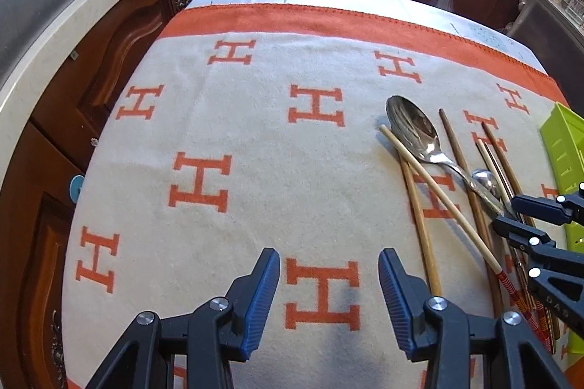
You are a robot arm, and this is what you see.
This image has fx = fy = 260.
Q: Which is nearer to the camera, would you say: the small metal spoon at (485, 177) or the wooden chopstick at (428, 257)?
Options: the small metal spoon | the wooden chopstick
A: the wooden chopstick
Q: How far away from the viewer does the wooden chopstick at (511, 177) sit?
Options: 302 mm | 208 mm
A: 208 mm
